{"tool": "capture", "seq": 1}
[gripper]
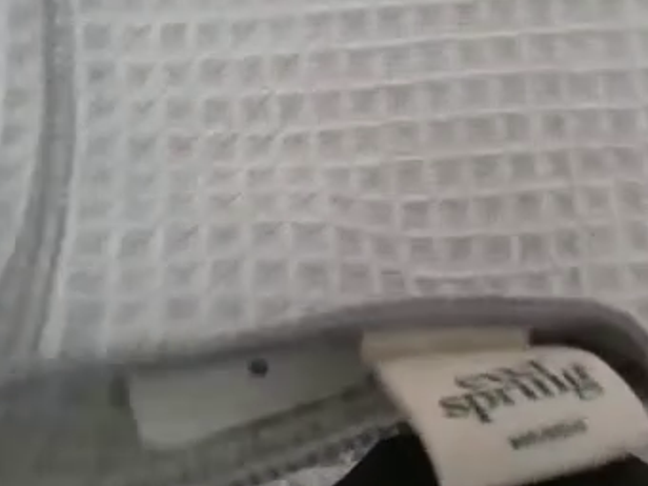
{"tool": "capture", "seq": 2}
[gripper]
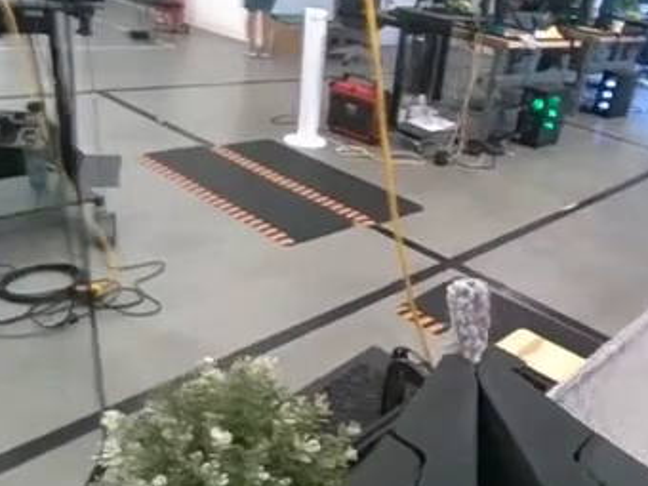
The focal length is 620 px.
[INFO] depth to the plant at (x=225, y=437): 39.2 centimeters
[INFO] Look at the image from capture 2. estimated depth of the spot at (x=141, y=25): 629.2 centimeters
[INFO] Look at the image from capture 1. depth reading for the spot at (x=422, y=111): 12.6 centimeters
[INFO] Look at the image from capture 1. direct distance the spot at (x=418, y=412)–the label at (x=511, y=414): 1.2 centimeters
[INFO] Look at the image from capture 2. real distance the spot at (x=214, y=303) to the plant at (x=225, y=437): 212.7 centimeters
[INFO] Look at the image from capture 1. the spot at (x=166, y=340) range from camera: 12.1 centimeters
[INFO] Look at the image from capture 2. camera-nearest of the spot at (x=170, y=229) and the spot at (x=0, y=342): The spot at (x=0, y=342)
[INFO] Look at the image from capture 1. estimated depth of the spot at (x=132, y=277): 12.5 centimeters
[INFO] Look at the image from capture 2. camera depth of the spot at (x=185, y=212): 323.4 centimeters
